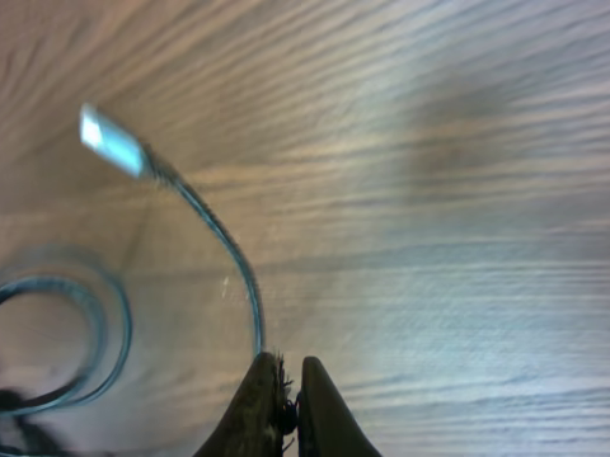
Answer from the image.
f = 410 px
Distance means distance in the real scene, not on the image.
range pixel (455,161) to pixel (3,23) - 341 millimetres
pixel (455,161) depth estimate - 229 millimetres
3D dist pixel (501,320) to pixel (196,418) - 273 millimetres
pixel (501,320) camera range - 249 millimetres
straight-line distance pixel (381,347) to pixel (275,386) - 221 millimetres
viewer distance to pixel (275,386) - 75 millimetres
